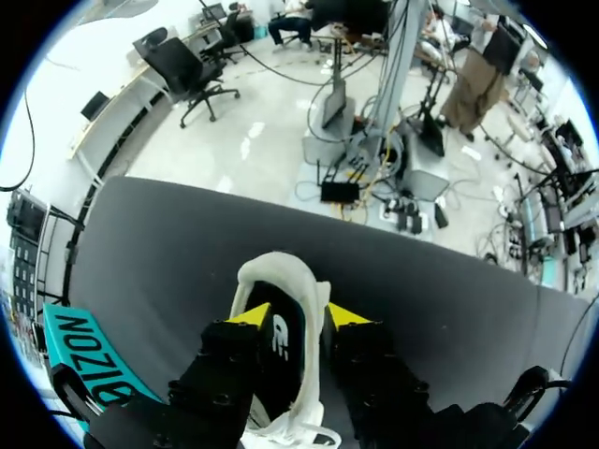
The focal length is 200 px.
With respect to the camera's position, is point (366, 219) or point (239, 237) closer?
point (239, 237)

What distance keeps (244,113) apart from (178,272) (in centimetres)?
166.5

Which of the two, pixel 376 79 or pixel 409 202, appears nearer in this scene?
pixel 409 202

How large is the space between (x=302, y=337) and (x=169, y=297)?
0.230 metres

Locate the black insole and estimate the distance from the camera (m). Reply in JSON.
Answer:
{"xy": [282, 341], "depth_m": 0.141}

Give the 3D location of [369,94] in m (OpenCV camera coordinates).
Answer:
(0.655, -1.281, 1.479)

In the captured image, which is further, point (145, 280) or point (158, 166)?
point (158, 166)

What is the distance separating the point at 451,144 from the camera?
1.192 metres

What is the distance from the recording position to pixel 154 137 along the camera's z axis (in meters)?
1.602

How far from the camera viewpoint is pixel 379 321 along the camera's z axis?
0.210 metres

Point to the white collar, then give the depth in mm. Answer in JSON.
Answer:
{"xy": [279, 267], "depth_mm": 144}

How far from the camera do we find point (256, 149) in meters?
1.297

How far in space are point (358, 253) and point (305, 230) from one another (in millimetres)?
76

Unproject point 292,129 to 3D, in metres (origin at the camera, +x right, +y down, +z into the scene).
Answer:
(-0.058, -0.741, 1.333)

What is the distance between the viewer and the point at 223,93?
152.8 cm

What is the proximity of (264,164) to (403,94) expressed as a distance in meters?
1.633

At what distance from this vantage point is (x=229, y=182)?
122.1 cm

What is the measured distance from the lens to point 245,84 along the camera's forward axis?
1702 mm

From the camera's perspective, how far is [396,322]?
206 millimetres
